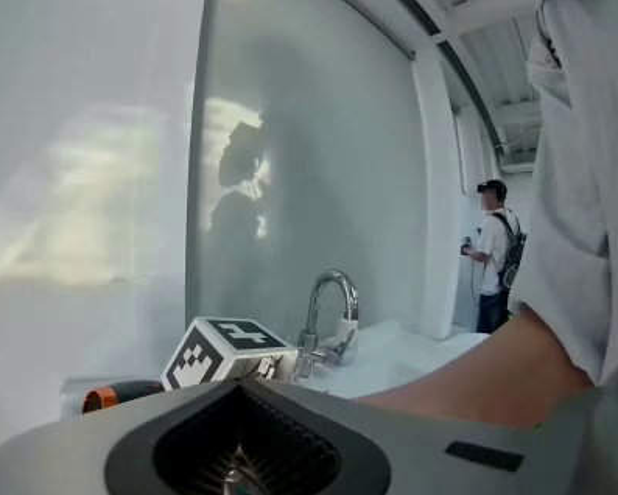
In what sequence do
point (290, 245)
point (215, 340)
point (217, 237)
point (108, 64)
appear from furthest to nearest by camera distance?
1. point (290, 245)
2. point (217, 237)
3. point (108, 64)
4. point (215, 340)

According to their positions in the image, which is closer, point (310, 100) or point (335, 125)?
point (310, 100)

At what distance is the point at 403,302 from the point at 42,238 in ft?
5.206

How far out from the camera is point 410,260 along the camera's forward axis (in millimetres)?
1433

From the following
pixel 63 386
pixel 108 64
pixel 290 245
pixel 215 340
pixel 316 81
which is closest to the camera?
pixel 215 340

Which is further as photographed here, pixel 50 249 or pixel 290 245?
pixel 290 245

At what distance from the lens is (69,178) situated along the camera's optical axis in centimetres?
25.0

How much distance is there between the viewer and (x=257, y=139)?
691 millimetres

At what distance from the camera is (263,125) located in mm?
707

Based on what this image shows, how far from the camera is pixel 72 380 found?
238 mm

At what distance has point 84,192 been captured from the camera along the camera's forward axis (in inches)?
10.63

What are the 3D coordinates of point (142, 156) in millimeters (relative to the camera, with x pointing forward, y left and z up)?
(338, 286, 175)

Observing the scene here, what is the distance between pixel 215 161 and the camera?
59.8 centimetres

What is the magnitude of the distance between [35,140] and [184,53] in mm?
352

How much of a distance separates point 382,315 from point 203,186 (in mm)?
1064

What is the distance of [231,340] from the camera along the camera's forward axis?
0.150 metres

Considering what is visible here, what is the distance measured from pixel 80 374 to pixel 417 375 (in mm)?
851

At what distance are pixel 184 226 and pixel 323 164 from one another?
2.060 ft

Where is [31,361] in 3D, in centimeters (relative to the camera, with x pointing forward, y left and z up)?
(18.8, 45.5, -19.6)

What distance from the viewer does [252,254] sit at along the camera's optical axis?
68.2 centimetres

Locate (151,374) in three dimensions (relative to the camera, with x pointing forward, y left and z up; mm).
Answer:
(345, 292, -251)

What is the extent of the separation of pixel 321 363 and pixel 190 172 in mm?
619

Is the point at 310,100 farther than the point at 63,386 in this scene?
Yes
